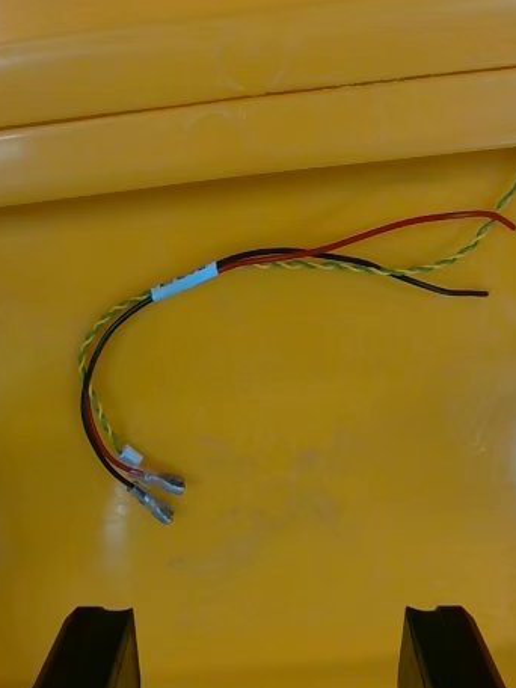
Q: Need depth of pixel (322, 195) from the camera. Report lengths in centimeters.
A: About 19.0 centimeters from the camera.
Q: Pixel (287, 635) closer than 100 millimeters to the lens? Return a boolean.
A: False
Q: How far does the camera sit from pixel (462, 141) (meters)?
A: Around 0.121 meters.
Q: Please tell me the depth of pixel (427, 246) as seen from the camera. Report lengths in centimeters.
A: Its depth is about 19.6 centimeters.
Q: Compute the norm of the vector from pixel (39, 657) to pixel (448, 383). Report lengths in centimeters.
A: My estimate is 22.2 centimeters.
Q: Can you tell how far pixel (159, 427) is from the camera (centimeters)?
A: It's roughly 22.5 centimeters from the lens.
